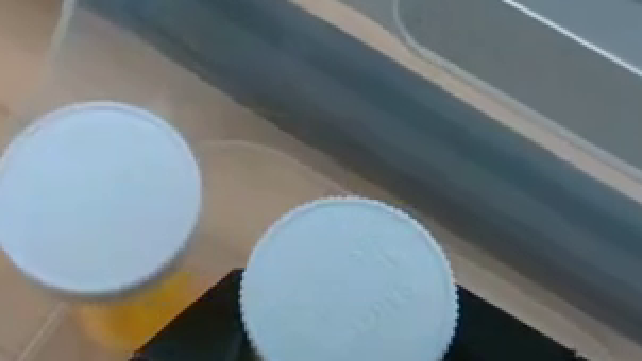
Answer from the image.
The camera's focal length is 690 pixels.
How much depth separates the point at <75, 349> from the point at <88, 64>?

2.5 cm

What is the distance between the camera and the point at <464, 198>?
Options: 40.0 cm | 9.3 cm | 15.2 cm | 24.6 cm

15.2 cm

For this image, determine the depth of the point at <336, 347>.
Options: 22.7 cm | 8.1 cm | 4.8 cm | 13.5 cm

8.1 cm

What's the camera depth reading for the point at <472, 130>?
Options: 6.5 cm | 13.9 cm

13.9 cm

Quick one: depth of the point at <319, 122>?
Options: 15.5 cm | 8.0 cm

15.5 cm

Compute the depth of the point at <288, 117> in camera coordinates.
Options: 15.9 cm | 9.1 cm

15.9 cm

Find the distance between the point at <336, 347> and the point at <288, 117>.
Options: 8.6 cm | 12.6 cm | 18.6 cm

8.6 cm

